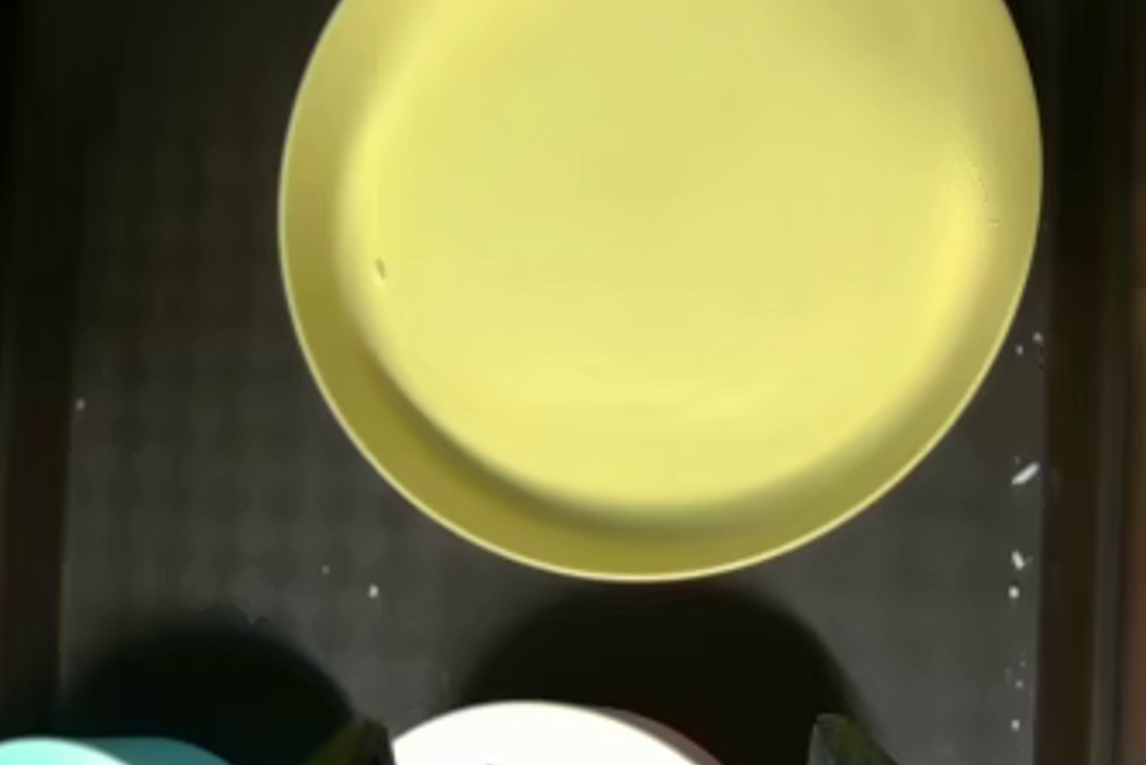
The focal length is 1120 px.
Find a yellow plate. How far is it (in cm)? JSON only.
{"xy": [660, 221], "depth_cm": 27.9}
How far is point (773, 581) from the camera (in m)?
0.27
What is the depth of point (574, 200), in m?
0.29
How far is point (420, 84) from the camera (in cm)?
29.9
